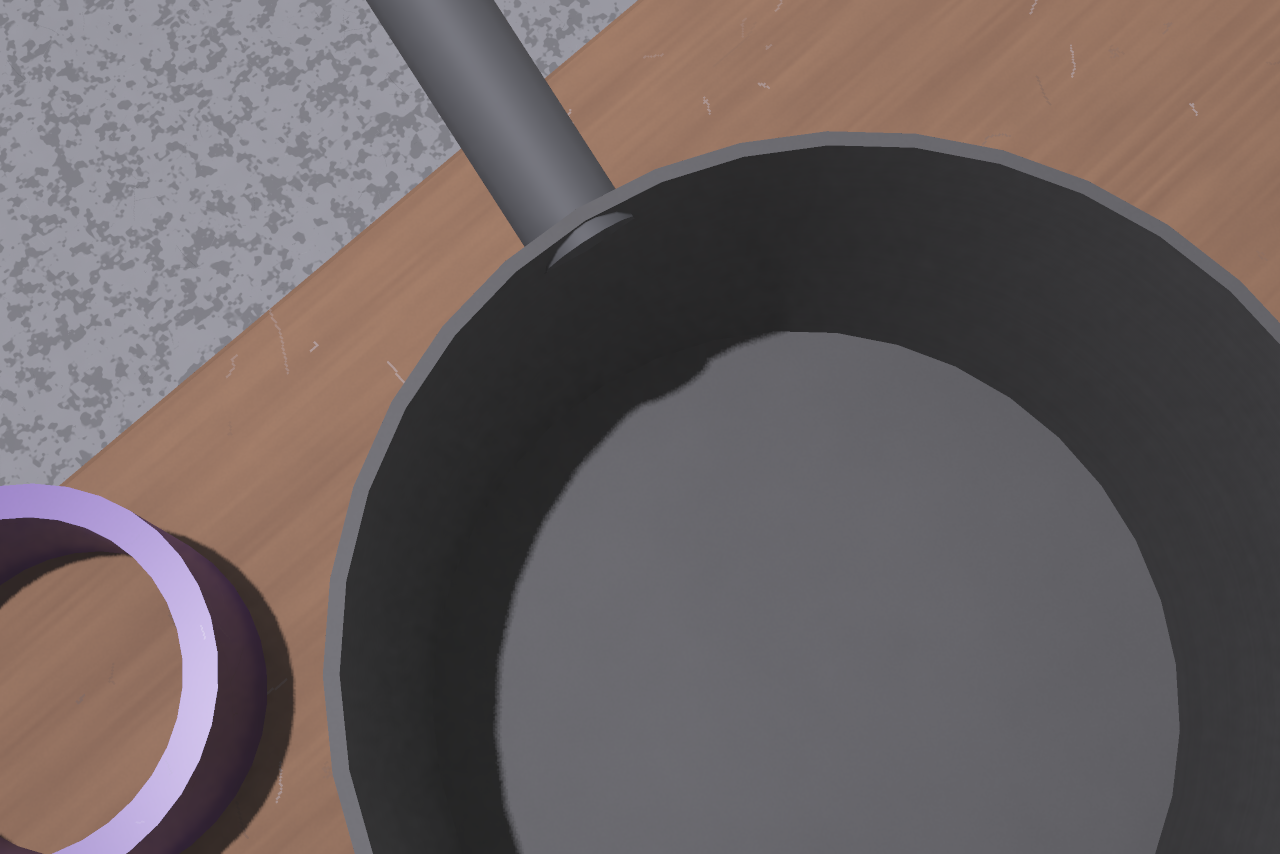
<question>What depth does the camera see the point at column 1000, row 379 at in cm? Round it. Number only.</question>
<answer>39</answer>
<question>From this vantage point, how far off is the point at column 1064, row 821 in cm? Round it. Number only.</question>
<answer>37</answer>
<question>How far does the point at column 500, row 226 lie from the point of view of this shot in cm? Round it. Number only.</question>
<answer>41</answer>
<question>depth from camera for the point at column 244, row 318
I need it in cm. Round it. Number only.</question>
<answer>114</answer>
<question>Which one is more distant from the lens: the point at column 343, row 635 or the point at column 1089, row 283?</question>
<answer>point at column 1089, row 283</answer>
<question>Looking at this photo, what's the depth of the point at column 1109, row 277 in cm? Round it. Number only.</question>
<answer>32</answer>
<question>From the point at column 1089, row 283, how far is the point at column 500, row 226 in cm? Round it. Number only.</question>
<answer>16</answer>
